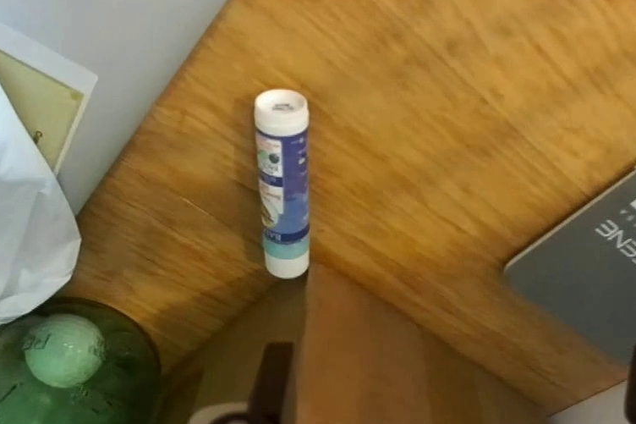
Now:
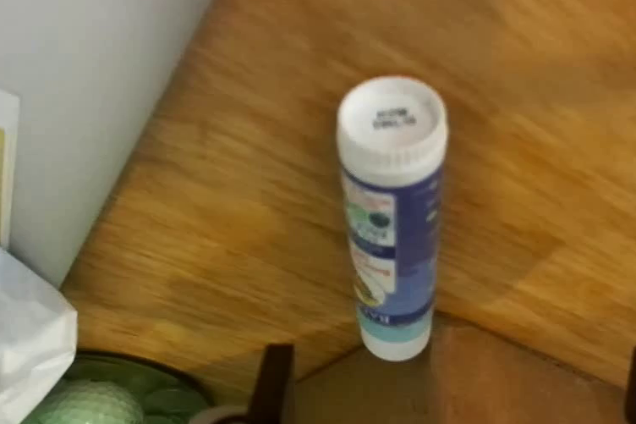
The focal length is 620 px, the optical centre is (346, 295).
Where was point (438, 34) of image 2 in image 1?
[304, 68]
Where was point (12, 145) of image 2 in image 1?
[84, 106]
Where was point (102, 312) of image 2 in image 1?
[90, 257]
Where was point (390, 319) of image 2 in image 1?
[281, 237]
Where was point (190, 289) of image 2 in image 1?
[156, 236]
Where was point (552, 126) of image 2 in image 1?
[364, 123]
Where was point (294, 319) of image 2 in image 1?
[222, 266]
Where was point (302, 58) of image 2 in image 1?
[239, 76]
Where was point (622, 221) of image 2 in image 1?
[411, 188]
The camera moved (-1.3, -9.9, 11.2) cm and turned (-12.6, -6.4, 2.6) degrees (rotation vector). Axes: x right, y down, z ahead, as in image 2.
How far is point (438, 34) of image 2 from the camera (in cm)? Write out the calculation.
In image 1: (304, 68)
Lens distortion: small
Corrected for the turn = (304, 68) rotated by (12.6, 6.4, -2.6) degrees = (358, -102)
Shift in y = -102 - 34 = -136 px
Pixels from centre = -102 - 295 = -397 px
Depth = (focal length · move down - pixels from centre · move ahead) / shift = (620 · (-9.9) - (-397) · 11.2) / (-136) = (-6138 - (-4446.4)) / (-136) = -1691.6 / (-136) = 12.4 cm
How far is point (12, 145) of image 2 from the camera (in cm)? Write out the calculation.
In image 1: (84, 106)
Lens distortion: small
Corrected for the turn = (84, 106) rotated by (12.6, 6.4, -2.6) degrees = (130, -33)
Shift in y = -33 - 145 = -178 px
Pixels from centre = -33 - 295 = -328 px
Depth = (focal length · move down - pixels from centre · move ahead) / shift = (620 · (-9.9) - (-328) · 11.2) / (-178) = (-6138 - (-3673.6)) / (-178) = -2464.4 / (-178) = 13.8 cm
